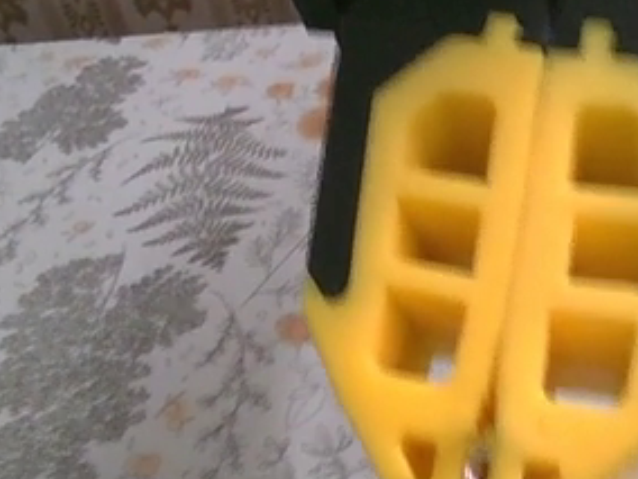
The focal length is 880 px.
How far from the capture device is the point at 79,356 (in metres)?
0.448

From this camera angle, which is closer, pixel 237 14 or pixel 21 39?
pixel 237 14

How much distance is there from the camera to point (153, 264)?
49.0cm

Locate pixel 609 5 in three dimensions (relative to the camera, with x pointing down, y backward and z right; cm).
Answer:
(-2.8, -9.9, 3.4)

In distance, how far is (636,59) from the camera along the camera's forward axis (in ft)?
0.321

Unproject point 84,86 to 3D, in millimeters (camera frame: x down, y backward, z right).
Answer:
(-109, -654, -164)

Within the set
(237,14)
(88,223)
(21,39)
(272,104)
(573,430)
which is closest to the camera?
(573,430)

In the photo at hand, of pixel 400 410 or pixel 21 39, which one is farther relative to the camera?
pixel 21 39

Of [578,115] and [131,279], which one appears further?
[131,279]

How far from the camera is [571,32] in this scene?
0.101 m

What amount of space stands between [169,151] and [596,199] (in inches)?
19.36

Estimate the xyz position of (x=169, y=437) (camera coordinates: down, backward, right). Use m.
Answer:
(0.086, -0.399, -0.064)

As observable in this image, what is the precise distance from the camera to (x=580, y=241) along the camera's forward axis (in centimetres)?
10.1

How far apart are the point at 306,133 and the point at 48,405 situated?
227 millimetres

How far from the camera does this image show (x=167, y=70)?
0.651 meters

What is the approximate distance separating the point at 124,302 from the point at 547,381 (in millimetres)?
385

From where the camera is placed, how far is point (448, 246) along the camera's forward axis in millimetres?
111

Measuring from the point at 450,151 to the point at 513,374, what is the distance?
0.101ft

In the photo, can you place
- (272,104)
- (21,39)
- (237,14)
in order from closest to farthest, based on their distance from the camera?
(272,104), (237,14), (21,39)

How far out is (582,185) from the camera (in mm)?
107

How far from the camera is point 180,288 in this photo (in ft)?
1.547

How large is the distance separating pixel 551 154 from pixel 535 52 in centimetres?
1.3

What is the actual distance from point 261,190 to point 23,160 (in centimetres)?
17.1
